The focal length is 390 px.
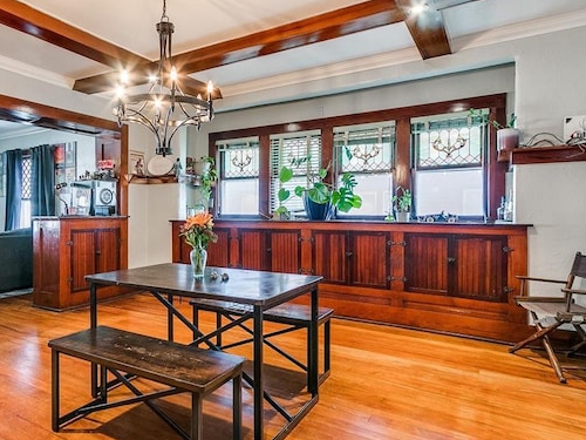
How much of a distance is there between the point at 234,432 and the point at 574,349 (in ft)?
9.33

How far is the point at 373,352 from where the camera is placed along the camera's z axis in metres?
3.39

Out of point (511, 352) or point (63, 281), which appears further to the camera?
point (63, 281)

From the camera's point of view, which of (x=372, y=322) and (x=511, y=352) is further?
(x=372, y=322)

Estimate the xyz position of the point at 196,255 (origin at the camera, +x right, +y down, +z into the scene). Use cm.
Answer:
(-65, 23, 259)

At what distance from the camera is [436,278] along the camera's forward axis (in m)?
4.01

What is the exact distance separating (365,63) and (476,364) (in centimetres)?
316

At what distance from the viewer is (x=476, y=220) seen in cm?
441

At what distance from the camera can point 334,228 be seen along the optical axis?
175 inches

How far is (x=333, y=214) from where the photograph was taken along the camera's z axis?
16.9 ft

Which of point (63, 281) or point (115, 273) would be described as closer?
point (115, 273)

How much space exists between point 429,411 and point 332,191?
2.88 meters

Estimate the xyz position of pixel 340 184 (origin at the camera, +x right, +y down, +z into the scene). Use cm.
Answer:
(60, -46, 514)

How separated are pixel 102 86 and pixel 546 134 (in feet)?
15.6

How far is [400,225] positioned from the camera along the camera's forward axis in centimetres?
413

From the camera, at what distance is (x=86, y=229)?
4758 mm

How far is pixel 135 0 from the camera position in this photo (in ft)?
9.67

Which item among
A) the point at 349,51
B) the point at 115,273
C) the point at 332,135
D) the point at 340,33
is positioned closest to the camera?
the point at 115,273

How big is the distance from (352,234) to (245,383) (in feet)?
6.97

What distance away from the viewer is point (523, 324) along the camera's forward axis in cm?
369

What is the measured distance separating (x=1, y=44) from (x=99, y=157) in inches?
85.2

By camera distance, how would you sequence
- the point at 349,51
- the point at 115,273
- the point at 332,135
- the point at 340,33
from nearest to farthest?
the point at 115,273 < the point at 340,33 < the point at 349,51 < the point at 332,135

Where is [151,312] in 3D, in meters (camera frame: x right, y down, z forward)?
(-1.63, 1.06, 4.47)
